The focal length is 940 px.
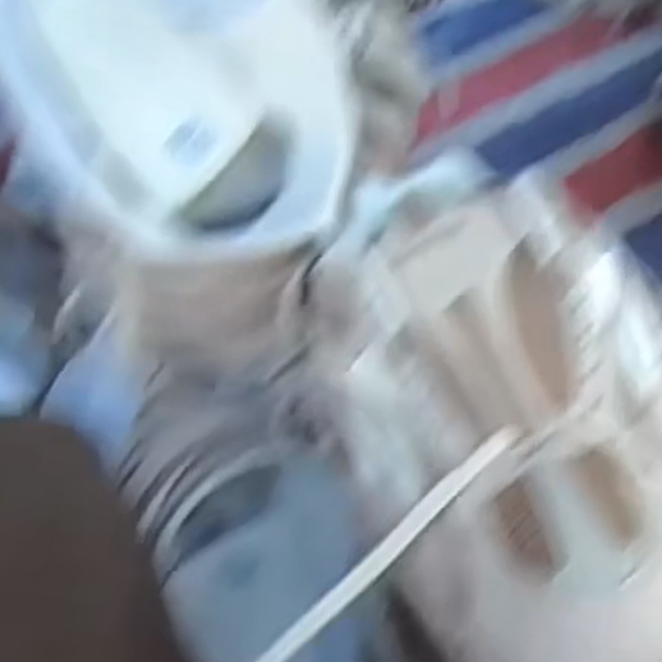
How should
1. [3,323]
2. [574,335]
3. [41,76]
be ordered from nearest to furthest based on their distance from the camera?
[574,335]
[41,76]
[3,323]

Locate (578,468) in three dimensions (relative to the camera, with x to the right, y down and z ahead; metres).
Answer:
(0.096, 0.053, 0.362)

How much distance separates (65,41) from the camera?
0.45 metres

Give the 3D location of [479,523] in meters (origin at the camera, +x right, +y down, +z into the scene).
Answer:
(0.060, 0.077, 0.379)

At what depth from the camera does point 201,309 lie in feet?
1.62

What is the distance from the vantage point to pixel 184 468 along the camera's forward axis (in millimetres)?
529

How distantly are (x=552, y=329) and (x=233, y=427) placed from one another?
0.725 ft

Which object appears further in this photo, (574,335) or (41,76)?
(41,76)

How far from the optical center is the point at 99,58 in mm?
464

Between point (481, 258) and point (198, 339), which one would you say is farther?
point (198, 339)

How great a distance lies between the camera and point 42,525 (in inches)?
17.77

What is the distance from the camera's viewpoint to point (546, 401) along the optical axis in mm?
377

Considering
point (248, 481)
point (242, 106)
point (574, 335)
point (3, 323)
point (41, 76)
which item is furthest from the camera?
point (3, 323)

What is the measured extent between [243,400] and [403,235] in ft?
0.56

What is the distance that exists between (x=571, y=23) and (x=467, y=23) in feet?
0.59

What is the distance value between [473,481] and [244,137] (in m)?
0.24

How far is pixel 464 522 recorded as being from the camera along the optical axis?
0.39 metres

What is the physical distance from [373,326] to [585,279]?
9.3 centimetres

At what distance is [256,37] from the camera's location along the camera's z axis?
1.659 feet

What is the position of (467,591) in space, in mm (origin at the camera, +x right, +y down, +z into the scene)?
(55, 105, 385)

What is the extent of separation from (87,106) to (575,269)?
24.6 cm

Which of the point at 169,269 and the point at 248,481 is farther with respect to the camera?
the point at 248,481

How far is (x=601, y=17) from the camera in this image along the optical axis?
1.22 m
